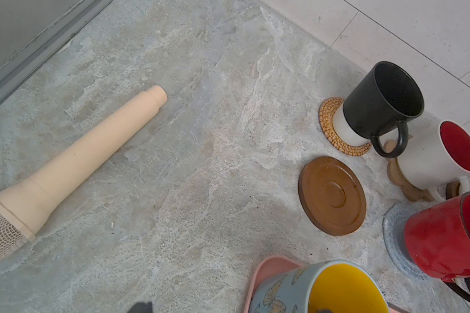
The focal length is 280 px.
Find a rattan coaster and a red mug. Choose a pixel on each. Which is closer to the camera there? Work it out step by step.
Rattan coaster: pixel (329, 123), depth ≈ 46.9 cm
Red mug: pixel (453, 236), depth ≈ 32.5 cm
Compare the depths: 32.5 < 46.9
Closer to the camera: red mug
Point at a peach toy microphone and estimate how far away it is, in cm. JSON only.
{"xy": [80, 162], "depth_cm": 28.5}
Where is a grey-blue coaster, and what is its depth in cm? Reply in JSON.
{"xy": [393, 236], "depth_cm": 42.0}
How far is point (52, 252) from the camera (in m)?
0.27
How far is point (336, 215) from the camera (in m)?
0.40
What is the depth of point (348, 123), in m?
0.44
